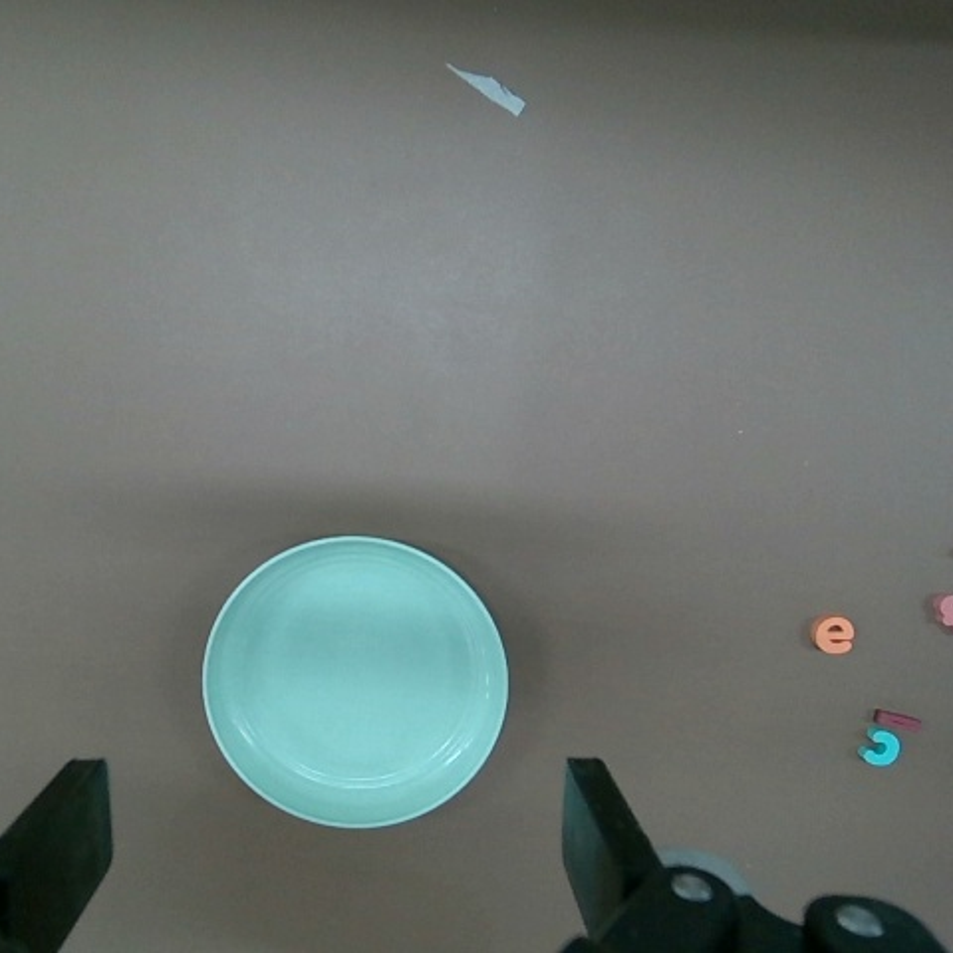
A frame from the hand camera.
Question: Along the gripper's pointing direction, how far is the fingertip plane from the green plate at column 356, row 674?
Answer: About 13.7 inches

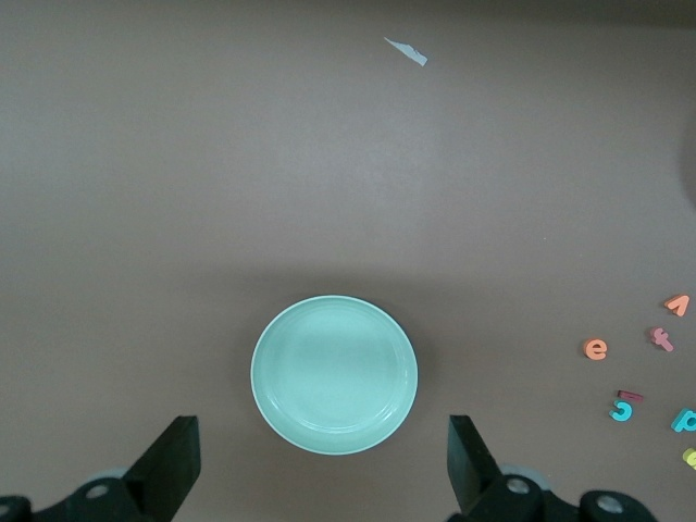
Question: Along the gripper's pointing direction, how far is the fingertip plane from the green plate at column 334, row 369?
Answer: About 13.7 inches

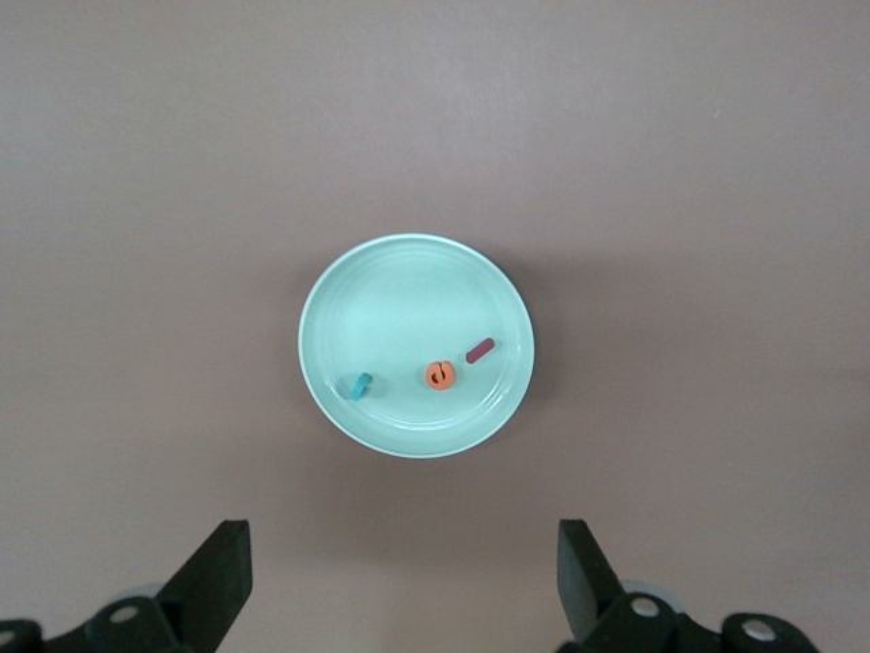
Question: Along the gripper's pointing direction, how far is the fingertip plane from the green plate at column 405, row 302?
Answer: About 11.6 inches

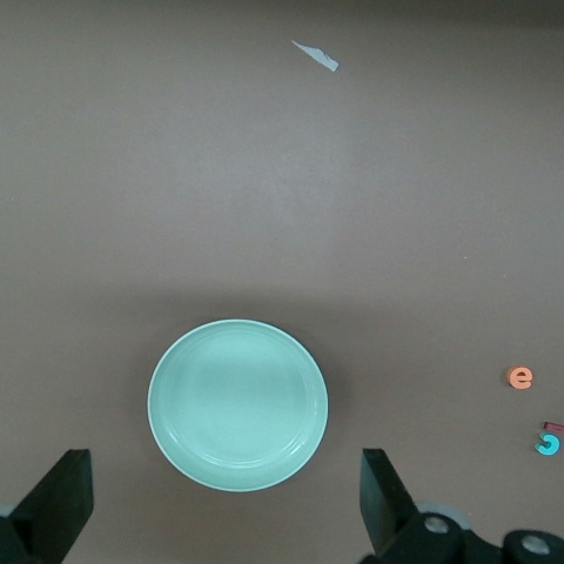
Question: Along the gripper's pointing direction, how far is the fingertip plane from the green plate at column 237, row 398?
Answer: About 13.7 inches

